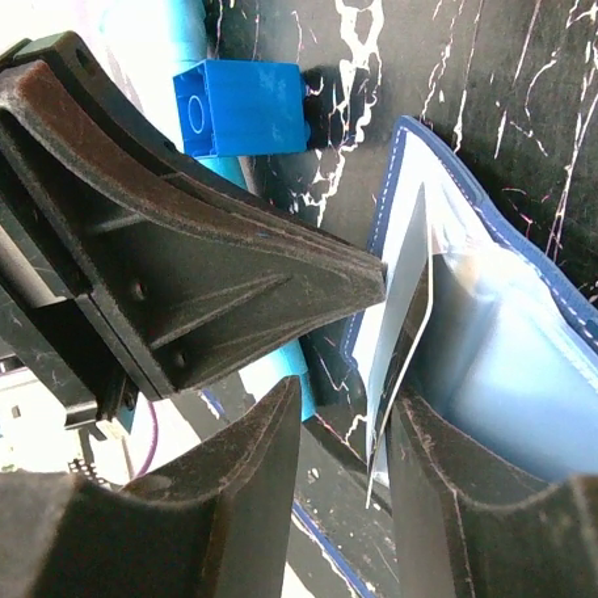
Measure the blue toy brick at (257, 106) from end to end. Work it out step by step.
Actual span ≈ 4.8 cm
Edge pixels: (178, 109), (302, 105)
Apparent span = √((302 - 178)² + (109 - 105)²) = 124 px
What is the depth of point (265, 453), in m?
0.088
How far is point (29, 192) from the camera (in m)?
0.118
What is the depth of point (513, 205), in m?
0.141
